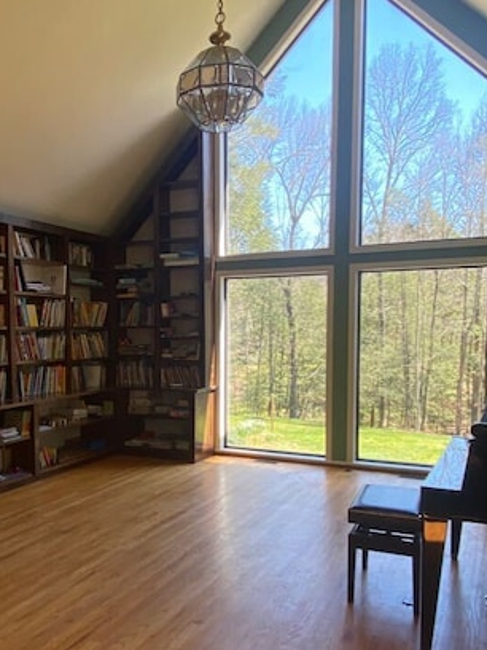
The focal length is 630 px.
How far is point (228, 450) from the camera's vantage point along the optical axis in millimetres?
6801

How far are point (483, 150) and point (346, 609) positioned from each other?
14.5 ft

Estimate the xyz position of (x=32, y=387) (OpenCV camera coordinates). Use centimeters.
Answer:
(-202, 61, 574)

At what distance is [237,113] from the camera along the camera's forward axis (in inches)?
133

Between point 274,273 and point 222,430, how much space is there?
71.0 inches

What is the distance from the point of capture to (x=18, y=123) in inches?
191

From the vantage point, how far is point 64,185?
585cm

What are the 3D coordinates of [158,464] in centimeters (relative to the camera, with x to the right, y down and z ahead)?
(-89, 145, 630)

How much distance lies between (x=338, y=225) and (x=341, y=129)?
0.91m

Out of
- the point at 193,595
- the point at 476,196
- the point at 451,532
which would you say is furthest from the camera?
the point at 476,196

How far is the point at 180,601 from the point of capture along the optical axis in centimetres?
309

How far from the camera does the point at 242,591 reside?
3.24 metres

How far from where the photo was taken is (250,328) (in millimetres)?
6771

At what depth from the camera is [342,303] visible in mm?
6335

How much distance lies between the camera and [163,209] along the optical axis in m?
6.76

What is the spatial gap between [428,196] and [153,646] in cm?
483

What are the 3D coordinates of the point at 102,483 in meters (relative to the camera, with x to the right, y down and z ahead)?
(-1.29, 1.45, 5.50)

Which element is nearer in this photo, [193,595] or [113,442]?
[193,595]

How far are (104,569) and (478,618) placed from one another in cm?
197

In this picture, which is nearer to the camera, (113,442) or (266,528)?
(266,528)

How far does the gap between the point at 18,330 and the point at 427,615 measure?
4224 millimetres

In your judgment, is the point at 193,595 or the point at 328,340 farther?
the point at 328,340

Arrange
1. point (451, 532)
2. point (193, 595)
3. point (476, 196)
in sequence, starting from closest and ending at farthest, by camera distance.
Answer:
point (193, 595) < point (451, 532) < point (476, 196)
